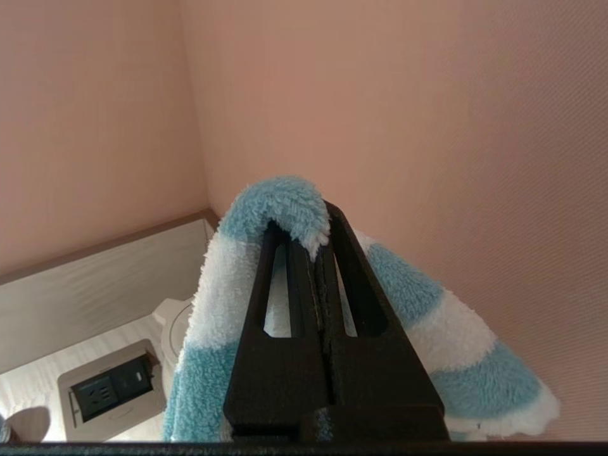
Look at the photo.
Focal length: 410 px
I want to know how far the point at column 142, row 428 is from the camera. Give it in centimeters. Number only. 51.1
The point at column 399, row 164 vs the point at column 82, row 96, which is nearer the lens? point at column 399, row 164
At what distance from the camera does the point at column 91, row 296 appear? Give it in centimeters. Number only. 58.6
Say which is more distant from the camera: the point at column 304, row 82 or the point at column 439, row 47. point at column 304, row 82
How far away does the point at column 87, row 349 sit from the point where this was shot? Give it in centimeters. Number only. 60.7
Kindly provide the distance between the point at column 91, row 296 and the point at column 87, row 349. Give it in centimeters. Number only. 9.0
